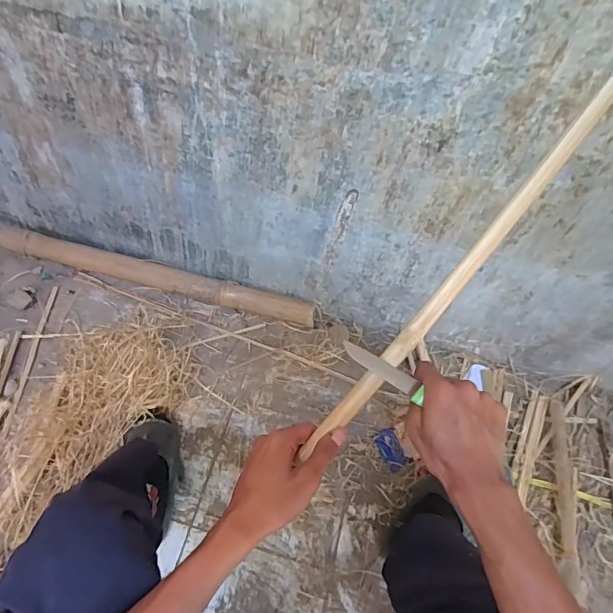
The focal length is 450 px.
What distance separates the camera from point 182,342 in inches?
43.29

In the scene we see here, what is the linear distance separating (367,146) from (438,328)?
1.737 feet

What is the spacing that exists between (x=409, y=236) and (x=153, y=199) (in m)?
0.578

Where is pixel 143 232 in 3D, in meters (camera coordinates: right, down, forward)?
(-0.424, -0.182, 1.134)

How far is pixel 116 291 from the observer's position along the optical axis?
1.177 m

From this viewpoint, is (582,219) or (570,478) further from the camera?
(570,478)

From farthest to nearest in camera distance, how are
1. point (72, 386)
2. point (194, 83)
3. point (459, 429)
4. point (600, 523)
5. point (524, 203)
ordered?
point (600, 523), point (72, 386), point (194, 83), point (524, 203), point (459, 429)

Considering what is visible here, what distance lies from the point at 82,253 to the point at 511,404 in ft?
3.896

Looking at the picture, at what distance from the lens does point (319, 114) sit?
80.4 cm

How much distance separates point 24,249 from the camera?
117.6 centimetres

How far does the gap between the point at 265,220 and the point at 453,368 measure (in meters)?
0.588

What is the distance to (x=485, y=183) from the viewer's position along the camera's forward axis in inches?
32.87

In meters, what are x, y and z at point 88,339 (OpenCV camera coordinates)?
(-0.505, 0.078, 0.972)

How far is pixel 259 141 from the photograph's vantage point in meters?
0.872

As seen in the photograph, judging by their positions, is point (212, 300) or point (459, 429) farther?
point (212, 300)

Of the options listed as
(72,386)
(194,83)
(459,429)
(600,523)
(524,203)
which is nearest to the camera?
(459,429)

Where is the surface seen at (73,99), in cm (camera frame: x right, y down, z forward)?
(-46.1, -39.7, 88.9)

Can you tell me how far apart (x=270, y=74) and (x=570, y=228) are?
23.12 inches

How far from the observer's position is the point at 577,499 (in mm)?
1020

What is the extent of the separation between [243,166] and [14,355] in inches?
28.36

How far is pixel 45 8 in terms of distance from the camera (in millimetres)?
767

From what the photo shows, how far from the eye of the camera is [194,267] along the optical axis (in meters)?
1.208

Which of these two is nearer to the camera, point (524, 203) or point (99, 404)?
point (524, 203)
